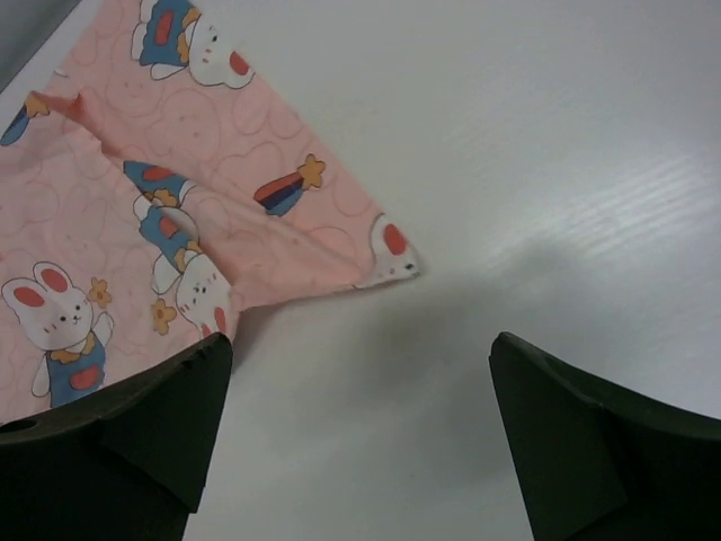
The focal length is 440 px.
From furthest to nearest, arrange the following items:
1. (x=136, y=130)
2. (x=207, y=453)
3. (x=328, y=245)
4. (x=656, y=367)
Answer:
(x=136, y=130) → (x=328, y=245) → (x=656, y=367) → (x=207, y=453)

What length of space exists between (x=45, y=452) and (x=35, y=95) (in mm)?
451

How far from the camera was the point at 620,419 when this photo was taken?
0.07 m

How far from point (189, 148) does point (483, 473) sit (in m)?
0.30

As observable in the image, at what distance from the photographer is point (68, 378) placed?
386 mm

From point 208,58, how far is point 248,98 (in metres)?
0.05

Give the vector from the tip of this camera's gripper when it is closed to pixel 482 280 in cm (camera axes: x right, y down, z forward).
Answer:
(6.9, -1.9, 10.6)

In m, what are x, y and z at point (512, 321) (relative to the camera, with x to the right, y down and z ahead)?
(0.082, 0.027, 0.248)

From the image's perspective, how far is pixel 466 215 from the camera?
0.26 metres

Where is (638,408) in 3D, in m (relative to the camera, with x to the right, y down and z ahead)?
(0.050, 0.025, 0.081)

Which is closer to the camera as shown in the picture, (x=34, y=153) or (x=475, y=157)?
(x=475, y=157)

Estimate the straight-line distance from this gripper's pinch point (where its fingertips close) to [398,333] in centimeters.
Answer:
12.8

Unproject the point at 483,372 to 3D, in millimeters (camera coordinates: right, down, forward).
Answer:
(68, 57, 254)

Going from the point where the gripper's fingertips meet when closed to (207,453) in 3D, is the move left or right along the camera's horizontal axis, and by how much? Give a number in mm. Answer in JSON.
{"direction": "left", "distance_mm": 43}

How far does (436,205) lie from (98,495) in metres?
0.22

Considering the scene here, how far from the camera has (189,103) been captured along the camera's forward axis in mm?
334

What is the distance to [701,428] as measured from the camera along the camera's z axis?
0.07 m

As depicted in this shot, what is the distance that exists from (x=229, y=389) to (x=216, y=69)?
235 mm

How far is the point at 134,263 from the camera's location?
0.35 m

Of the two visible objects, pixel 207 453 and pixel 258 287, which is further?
pixel 258 287

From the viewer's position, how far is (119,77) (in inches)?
14.22

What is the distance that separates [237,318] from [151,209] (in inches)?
4.71

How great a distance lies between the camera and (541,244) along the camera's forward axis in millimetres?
243

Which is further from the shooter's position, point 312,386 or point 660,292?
point 312,386

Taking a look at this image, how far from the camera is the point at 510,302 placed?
0.25 metres

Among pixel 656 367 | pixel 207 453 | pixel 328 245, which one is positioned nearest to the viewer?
pixel 207 453

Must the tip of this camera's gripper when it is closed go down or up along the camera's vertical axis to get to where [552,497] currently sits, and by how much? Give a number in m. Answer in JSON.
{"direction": "down", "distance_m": 0.028}
